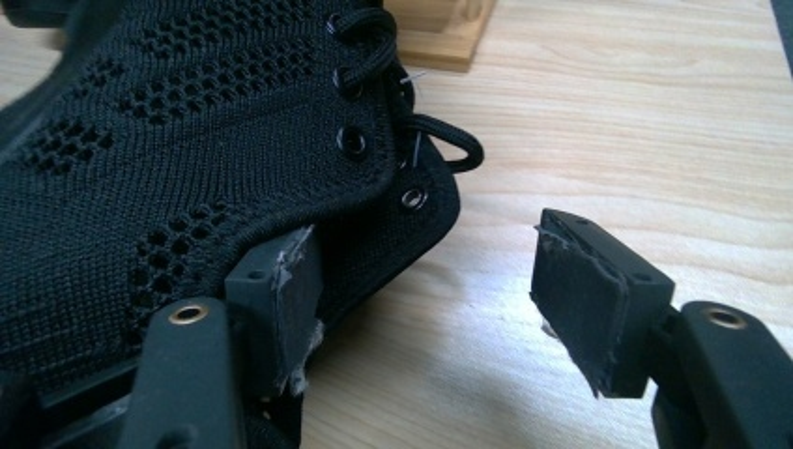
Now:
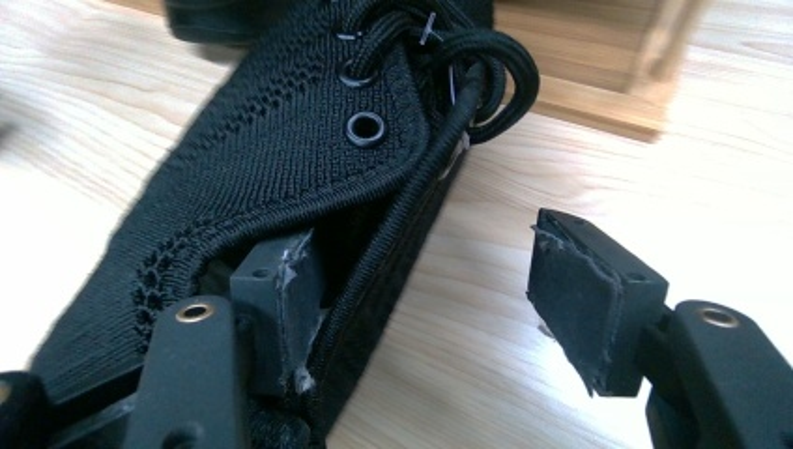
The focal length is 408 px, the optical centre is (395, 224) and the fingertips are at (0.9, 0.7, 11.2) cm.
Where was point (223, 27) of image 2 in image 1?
[59, 7]
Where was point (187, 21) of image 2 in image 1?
[21, 4]
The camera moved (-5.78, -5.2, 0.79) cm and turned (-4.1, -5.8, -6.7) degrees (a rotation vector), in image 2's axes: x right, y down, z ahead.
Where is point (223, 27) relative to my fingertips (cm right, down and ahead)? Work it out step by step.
Same point in image 1: (59, 7)
Lens distortion: small
With the camera's turn undone = (59, 7) rotated by (4.1, 5.8, 6.7) degrees = (138, -49)
Parallax in x = 138 - 223 = -85 px
Pixels from centre = 138 - 395 = -257 px
Depth = (focal length · move right - pixels from centre · move ahead) / parallax = (408 · (-5.78) - (-257) · 0.79) / (-85) = (-2358.24 - (-203.03)) / (-85) = -2155.21 / (-85) = 25.4 cm
Right of the camera ≈ -10.8 cm
Down from the camera ≈ -12.4 cm
From the fingertips = (right, down, depth) - fingertips = (-10.8, -12.4, 25.4) - (0.9, 0.7, 11.2) = (-11.7, -13.1, 14.2) cm
Is that point where the fingertips would close? no
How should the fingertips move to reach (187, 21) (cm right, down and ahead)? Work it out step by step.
Same point in image 1: (21, 4)
Lens distortion: small
With the camera's turn undone = (21, 4) rotated by (4.1, 5.8, 6.7) degrees = (104, -55)
Parallax in x = 104 - 187 = -83 px
Pixels from centre = 104 - 395 = -291 px
Depth = (focal length · move right - pixels from centre · move ahead) / parallax = (408 · (-5.78) - (-291) · 0.79) / (-83) = (-2358.24 - (-229.89)) / (-83) = -2128.35 / (-83) = 25.6 cm
Right of the camera = (x - centre x) · depth / focal length = (187 - 395) · 25.6 / 408 = -13.1 cm
Down from the camera = (y - centre y) · depth / focal length = (21 - 224) · 25.6 / 408 = -12.7 cm
From the fingertips = (right, down, depth) - fingertips = (-13.1, -12.7, 25.6) - (0.9, 0.7, 11.2) = (-14.0, -13.4, 14.4) cm
Is that point where the fingertips would close? no
